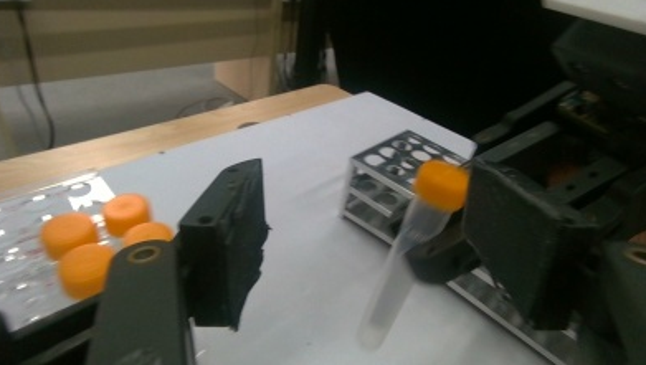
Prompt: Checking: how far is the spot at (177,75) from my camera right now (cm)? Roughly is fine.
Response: I'd estimate 233 cm.

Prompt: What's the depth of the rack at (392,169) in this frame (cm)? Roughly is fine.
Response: Roughly 32 cm from the viewpoint.

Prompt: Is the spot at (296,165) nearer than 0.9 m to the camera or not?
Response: Yep

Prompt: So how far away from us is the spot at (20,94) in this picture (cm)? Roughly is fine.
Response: The camera is 126 cm from the spot at (20,94).

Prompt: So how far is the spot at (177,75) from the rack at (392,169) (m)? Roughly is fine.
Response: Around 2.34 m.

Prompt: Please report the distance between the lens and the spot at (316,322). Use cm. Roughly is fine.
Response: Around 27 cm.

